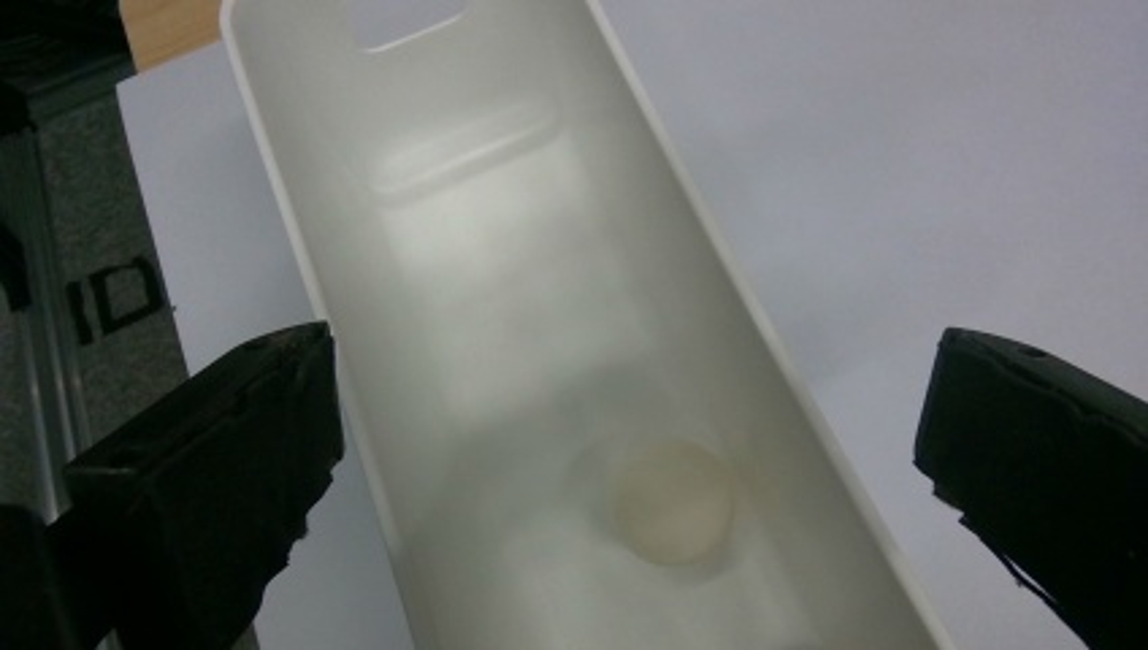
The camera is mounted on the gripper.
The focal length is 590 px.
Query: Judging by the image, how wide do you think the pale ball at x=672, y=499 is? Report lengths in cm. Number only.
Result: 4.5
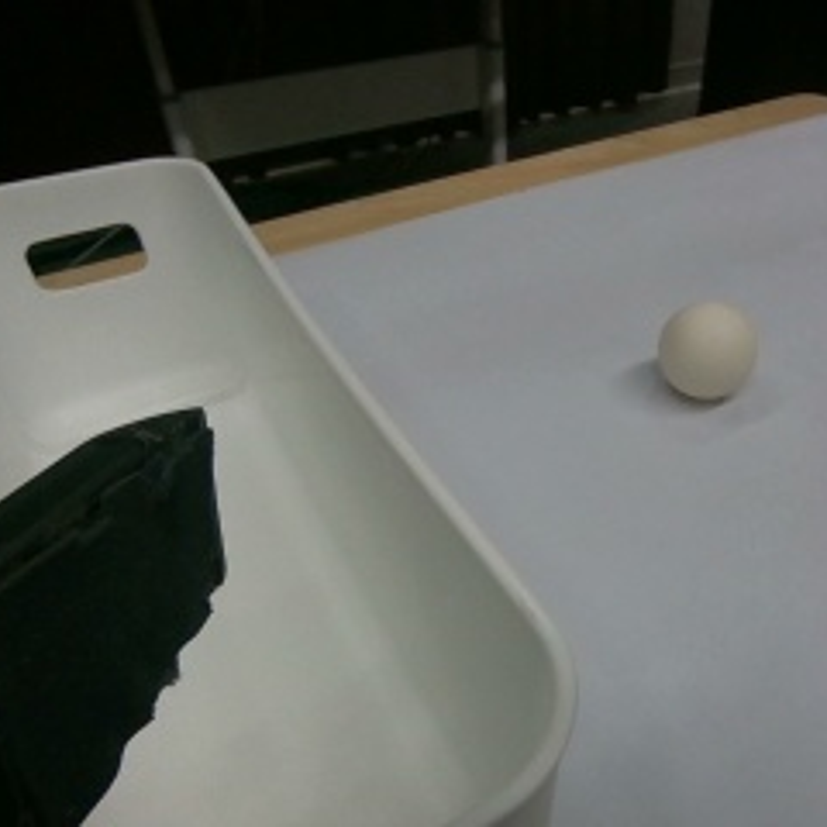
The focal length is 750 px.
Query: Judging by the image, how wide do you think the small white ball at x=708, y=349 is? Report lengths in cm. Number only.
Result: 3.8
